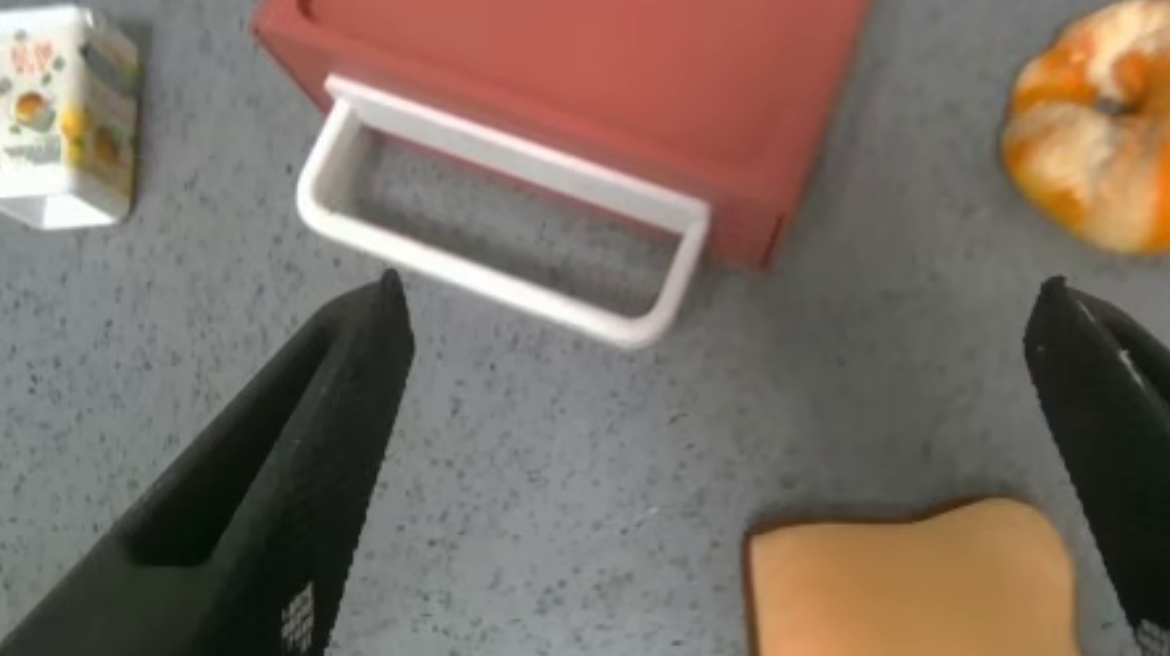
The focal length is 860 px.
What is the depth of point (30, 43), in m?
0.337
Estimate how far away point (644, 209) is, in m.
0.312
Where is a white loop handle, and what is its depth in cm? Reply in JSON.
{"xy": [557, 172], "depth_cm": 31.0}
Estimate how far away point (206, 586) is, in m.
0.068
